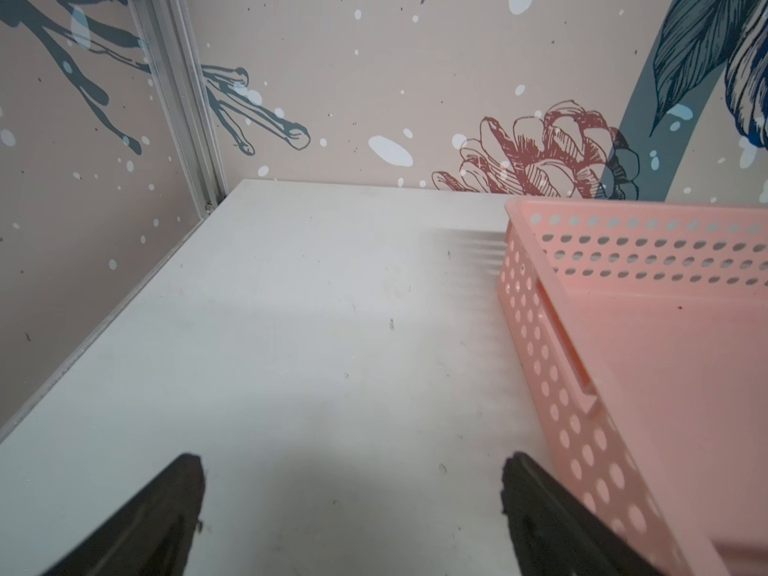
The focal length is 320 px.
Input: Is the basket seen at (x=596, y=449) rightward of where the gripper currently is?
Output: yes
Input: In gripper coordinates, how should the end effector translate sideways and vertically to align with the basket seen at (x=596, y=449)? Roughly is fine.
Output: right by 11 centimeters / down by 5 centimeters
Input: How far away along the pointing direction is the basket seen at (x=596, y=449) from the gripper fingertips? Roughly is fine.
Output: ~4 centimeters
